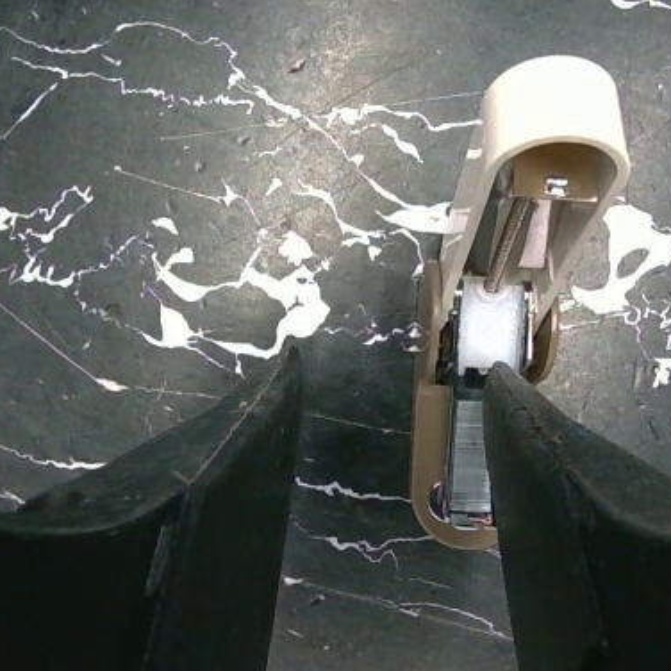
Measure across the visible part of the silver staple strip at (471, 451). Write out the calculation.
True span: about 2.5 cm
Opposite edges: (471, 400), (471, 513)
Span in pixels = 513 - 400 = 113 px
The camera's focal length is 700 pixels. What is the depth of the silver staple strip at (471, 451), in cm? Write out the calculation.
Depth = focal length * true span / span in pixels = 700 * 2.5 / 113 = 15.5 cm
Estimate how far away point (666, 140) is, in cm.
17.3
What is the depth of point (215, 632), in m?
0.084
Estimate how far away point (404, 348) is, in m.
0.168
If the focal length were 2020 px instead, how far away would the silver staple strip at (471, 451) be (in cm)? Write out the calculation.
Depth = focal length * true span / span in pixels = 2020 * 2.5 / 113 = 44.7 cm
